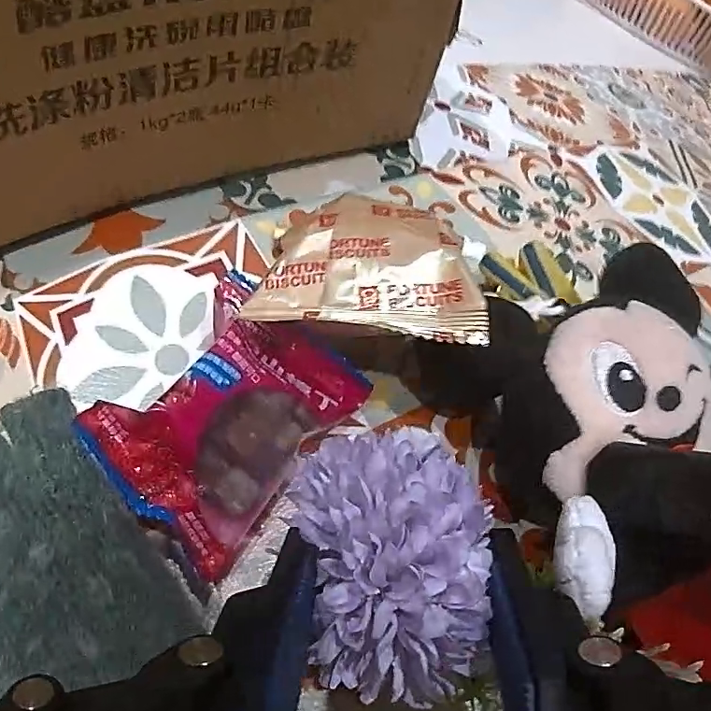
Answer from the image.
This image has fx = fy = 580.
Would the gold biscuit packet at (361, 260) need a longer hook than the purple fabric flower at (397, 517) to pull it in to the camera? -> Yes.
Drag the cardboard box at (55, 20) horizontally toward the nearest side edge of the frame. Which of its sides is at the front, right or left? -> Left.
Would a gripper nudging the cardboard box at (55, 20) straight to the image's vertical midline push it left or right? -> Right.
